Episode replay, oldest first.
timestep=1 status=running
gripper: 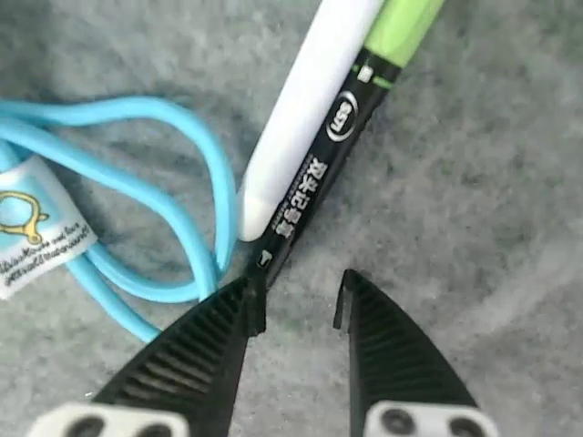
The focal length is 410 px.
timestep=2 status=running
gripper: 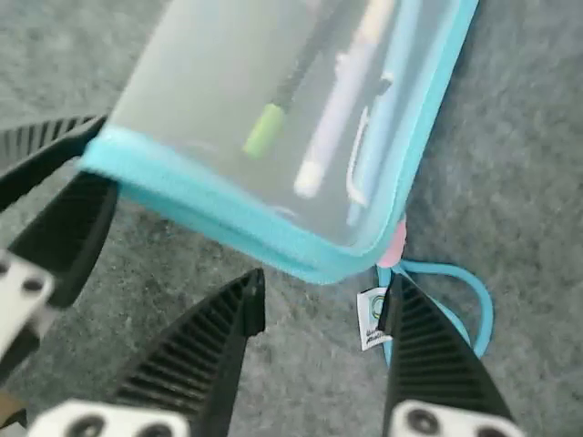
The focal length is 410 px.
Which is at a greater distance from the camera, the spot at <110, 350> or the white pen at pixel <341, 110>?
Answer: the spot at <110, 350>
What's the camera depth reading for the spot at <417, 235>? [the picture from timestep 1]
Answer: approximately 130 mm
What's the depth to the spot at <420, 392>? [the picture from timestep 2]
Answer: approximately 82 mm
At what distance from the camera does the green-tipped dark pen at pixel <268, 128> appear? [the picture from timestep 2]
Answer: approximately 192 mm
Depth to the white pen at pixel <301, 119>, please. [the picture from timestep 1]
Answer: approximately 106 mm
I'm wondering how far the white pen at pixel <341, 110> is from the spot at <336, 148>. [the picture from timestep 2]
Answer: approximately 20 mm
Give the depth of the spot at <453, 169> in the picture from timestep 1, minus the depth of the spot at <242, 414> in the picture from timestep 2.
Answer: -113 mm
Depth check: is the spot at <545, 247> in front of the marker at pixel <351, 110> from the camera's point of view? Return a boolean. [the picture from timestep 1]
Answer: false
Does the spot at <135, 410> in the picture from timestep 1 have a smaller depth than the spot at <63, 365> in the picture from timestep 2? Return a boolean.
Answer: true
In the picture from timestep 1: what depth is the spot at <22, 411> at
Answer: approximately 168 mm
